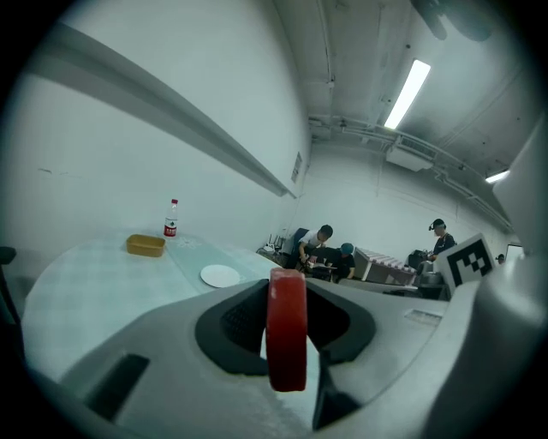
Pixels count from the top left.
Q1. How far from the camera would you say the white plate at (220, 274) is?
[A] 0.8 ft [B] 1.6 ft [C] 3.2 ft [D] 6.7 ft
A1. [B] 1.6 ft

Q2. Tell me by how much the surface at (271, 211) is farther from the camera than the small bottle at (170, 218).
[A] 1.7 ft [B] 0.9 ft [C] 3.1 ft [D] 5.6 ft
A2. [D] 5.6 ft

Q3. For the surface at (233, 232) and the surface at (217, 189), whose distance to the camera is larger?
[A] the surface at (233, 232) [B] the surface at (217, 189)
A3. [A] the surface at (233, 232)

